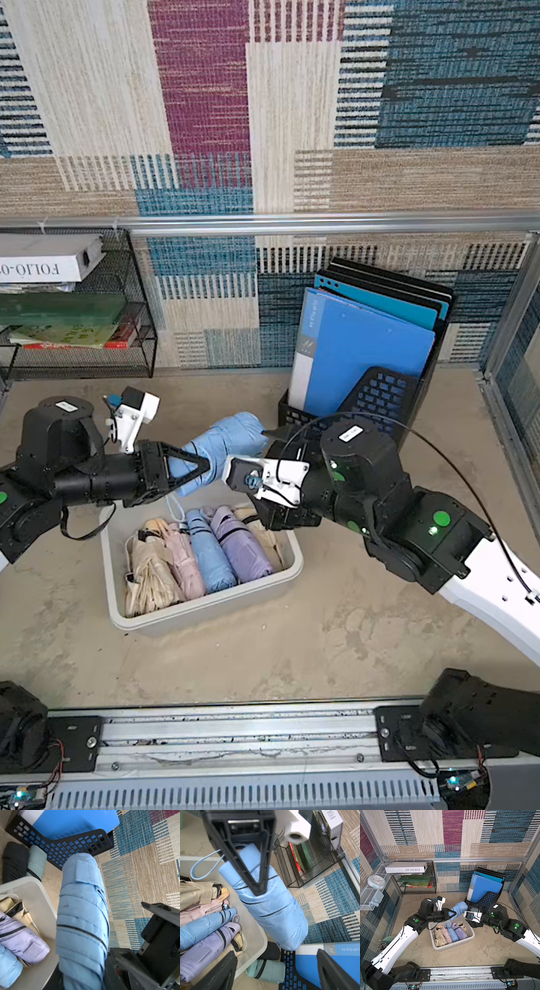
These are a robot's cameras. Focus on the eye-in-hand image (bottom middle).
Question: how much further forward from the jaw tips to the held umbrella at pixel (275, 916)
Round it.
Answer: 2 in

Question: In order to align with the black umbrella at pixel (272, 950), should the arm translate left or right?
Answer: left

Question: How far must the end effector move forward until its tips are level with the black umbrella at pixel (272, 950)? Round it.
Answer: 9 in

